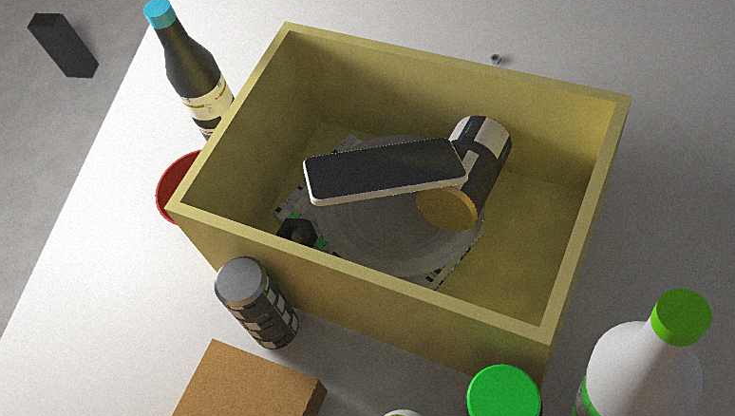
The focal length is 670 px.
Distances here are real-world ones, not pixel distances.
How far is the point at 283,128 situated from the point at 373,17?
276 mm

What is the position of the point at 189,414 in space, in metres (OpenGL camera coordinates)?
(-0.180, -0.209, -0.678)

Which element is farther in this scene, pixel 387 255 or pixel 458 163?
pixel 387 255

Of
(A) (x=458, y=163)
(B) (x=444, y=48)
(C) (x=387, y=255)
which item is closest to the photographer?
(A) (x=458, y=163)

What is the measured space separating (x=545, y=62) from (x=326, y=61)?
30.5 centimetres

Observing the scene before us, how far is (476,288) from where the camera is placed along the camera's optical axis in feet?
2.43

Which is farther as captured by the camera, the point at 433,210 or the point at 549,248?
the point at 549,248

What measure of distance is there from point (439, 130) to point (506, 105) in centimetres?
11.1

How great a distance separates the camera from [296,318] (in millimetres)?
745

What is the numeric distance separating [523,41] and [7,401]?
0.78 metres

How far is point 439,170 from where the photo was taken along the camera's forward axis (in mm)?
663

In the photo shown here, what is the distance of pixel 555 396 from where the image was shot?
67.3 centimetres

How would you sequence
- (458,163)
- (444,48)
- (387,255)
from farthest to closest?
(444,48)
(387,255)
(458,163)

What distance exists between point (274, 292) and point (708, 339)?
0.43m

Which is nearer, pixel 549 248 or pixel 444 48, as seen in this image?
pixel 549 248

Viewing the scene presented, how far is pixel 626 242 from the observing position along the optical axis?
0.74 meters

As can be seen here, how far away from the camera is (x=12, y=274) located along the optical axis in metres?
1.82

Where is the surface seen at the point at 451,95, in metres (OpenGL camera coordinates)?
(0.091, 0.122, -0.729)

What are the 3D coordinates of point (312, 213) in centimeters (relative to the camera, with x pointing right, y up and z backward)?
(-6.4, -0.6, -78.8)

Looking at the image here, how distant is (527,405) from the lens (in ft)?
1.74

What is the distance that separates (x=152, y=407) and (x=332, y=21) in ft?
1.92

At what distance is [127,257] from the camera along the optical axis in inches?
32.98

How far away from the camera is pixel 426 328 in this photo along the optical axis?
0.62 m
